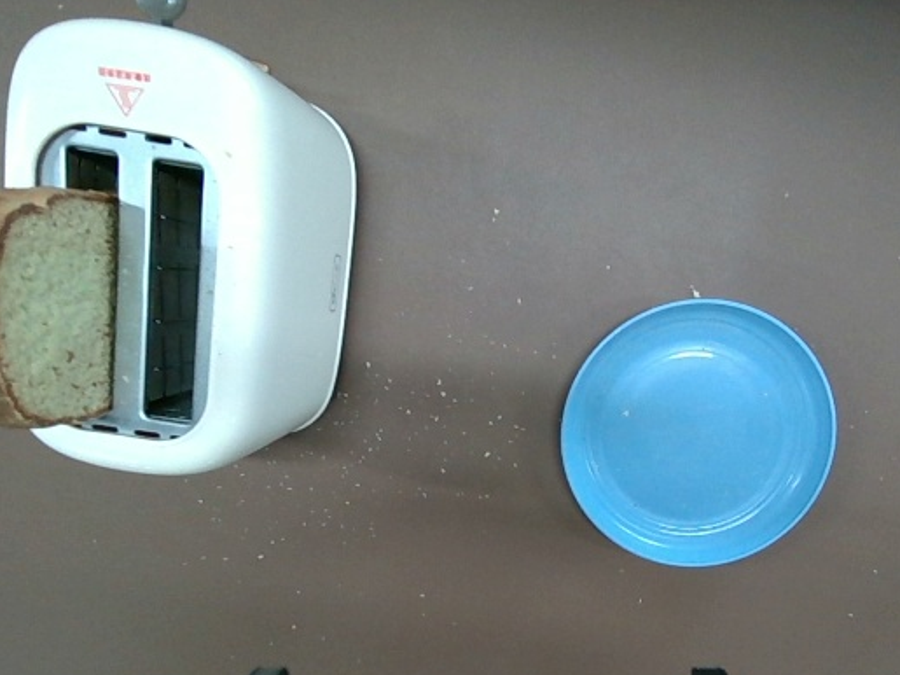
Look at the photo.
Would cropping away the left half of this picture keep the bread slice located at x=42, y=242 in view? no
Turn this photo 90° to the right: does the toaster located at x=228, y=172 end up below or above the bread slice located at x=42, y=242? below
